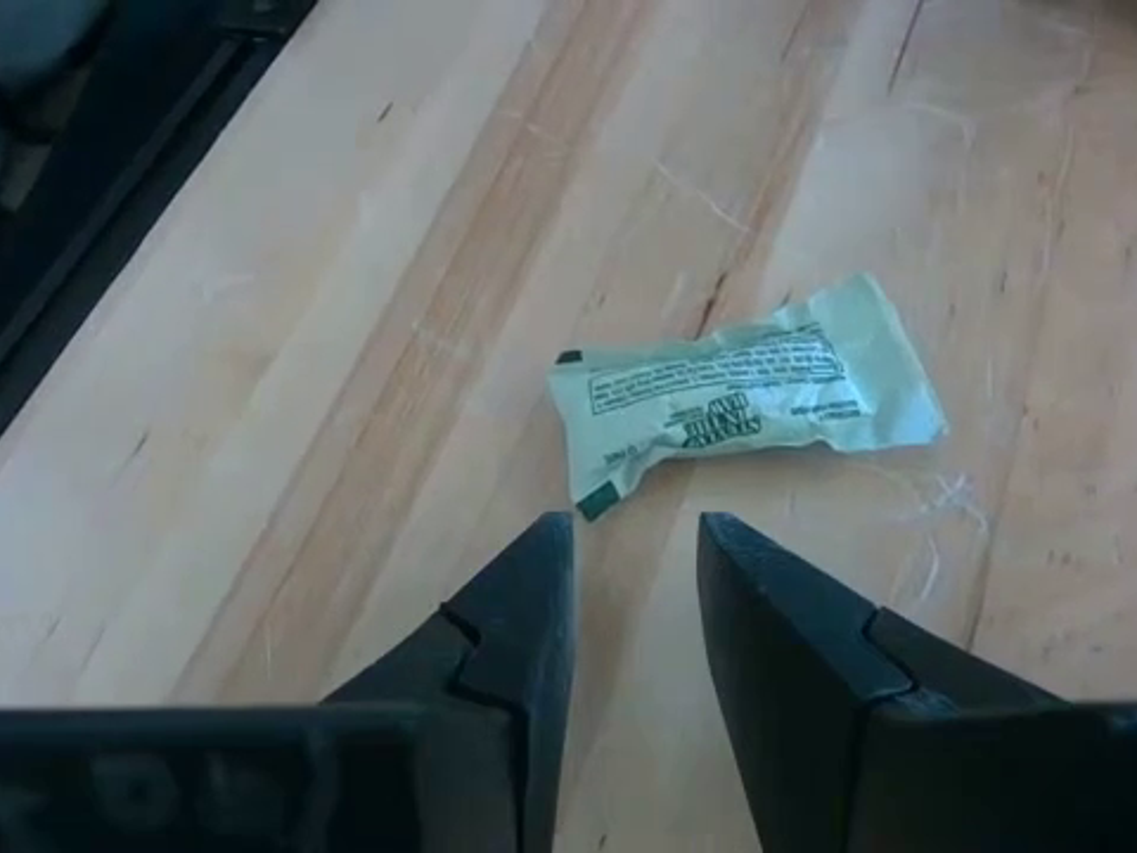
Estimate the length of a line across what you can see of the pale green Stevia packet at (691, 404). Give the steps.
Physical size ≈ 5.7 cm
Edge pixels: (566, 433), (915, 354)
Size in the image = √((915 − 566)² + (433 − 354)²) = 358 px
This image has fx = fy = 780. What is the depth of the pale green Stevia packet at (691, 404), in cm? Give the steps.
Depth = focal length × physical size / size in the image = 780 × 5.7 / 358 = 12.4 cm
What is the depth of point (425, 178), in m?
0.17
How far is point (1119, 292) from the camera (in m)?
0.12
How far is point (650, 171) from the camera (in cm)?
15.6
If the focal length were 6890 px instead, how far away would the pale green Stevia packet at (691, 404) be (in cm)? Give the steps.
Depth = focal length × physical size / size in the image = 6890 × 5.7 / 358 = 109.7 cm
